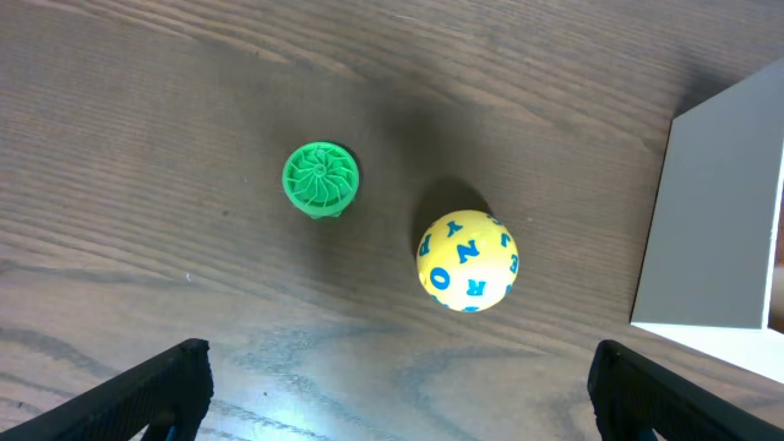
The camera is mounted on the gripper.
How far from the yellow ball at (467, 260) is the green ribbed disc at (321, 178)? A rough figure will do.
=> 11 centimetres
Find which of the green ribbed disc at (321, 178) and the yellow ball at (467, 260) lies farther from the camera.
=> the green ribbed disc
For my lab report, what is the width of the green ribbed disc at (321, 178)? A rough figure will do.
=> 5 centimetres
